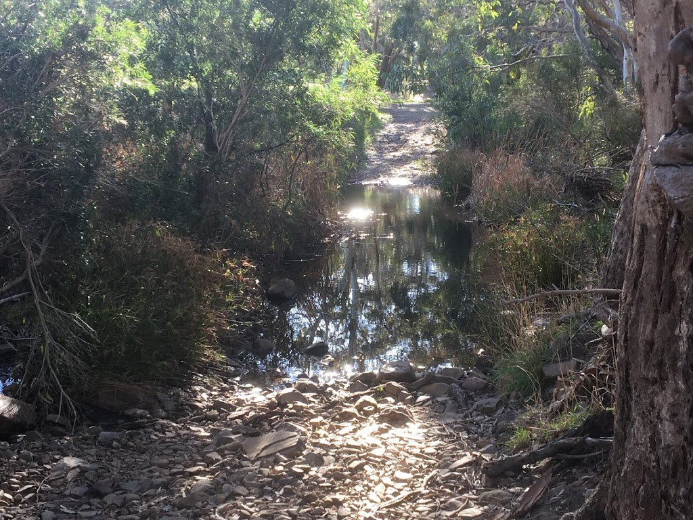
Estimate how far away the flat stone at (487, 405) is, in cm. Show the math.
Opposite edges: (471, 407), (498, 405)
Physical size: about 23.1 cm
Size in the image = sqrt((498 - 471)^2 + (407 - 405)^2) = 27 px
Focal length: about 740 px
Distance = focal length * physical size / size in the image = 740 * 23.1 / 27 = 633.1 cm
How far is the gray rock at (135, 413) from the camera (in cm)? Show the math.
Opposite edges: (123, 413), (149, 414)
Physical size: about 21.7 cm
Size in the image = sqrt((149 - 123)^2 + (414 - 413)^2) = 26 px
Distance = focal length * physical size / size in the image = 740 * 21.7 / 26 = 617.6 cm
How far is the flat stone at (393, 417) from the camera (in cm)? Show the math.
Opposite edges: (377, 418), (413, 417)
Physical size: about 29.0 cm
Size in the image = sqrt((413 - 377)^2 + (418 - 417)^2) = 36 px
Distance = focal length * physical size / size in the image = 740 * 29.0 / 36 = 596.1 cm
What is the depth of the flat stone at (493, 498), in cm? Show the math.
Opposite edges: (479, 495), (512, 498)
Physical size: about 19.3 cm
Size in the image = sqrt((512 - 479)^2 + (498 - 495)^2) = 33 px
Distance = focal length * physical size / size in the image = 740 * 19.3 / 33 = 432.8 cm
